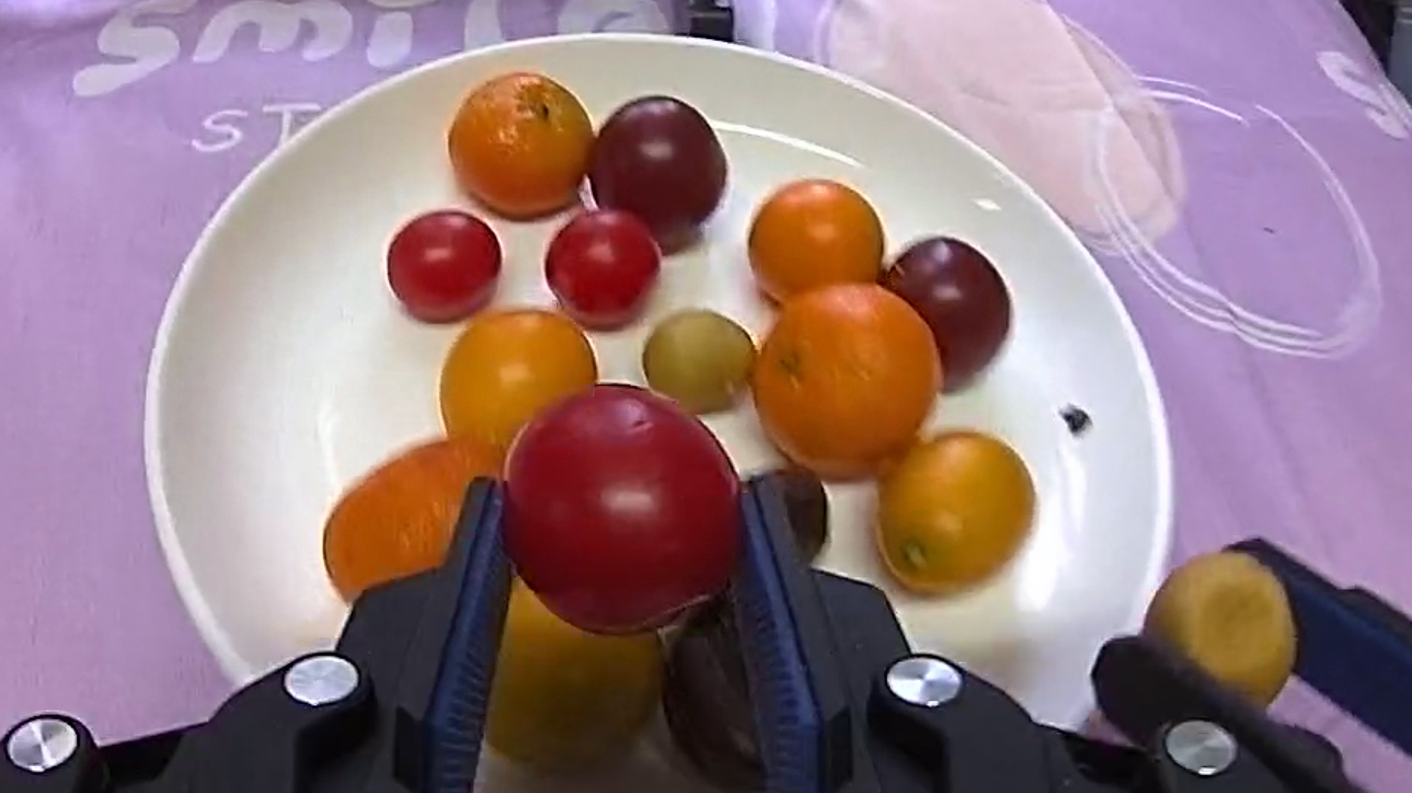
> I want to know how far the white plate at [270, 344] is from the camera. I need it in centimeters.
23.0 centimeters
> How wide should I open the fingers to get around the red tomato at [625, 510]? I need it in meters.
0.028 meters
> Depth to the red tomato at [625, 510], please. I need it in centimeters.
10.6 centimeters
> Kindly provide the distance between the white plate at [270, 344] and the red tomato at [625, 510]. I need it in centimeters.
15.4 centimeters
